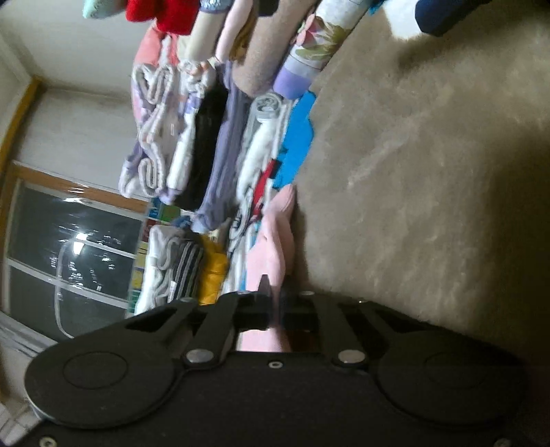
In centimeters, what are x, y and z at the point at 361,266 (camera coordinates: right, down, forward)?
(3.5, 1.9, 10.1)

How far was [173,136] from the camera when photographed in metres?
0.348

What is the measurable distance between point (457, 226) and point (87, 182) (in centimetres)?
202.3

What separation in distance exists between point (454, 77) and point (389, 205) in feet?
0.192

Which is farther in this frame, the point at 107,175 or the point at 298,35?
the point at 107,175

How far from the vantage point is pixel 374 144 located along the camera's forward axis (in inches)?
4.30

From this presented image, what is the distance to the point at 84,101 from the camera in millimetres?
1445

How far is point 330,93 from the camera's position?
0.163 meters

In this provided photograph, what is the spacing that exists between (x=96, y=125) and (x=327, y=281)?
2.100 metres

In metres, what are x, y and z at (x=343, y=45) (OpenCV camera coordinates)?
(0.054, -0.142, 0.166)

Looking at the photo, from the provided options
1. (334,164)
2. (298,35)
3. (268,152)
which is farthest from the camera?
(268,152)

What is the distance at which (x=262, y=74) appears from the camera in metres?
0.210

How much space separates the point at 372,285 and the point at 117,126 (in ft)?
6.728

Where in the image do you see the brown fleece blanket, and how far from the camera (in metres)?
(430, 172), 0.076 metres

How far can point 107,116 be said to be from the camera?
1523 mm

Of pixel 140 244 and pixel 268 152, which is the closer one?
pixel 268 152

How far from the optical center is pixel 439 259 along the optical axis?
6.6 centimetres

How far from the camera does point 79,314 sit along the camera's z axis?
137.7cm

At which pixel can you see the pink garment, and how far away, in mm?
(275, 237), 153 mm
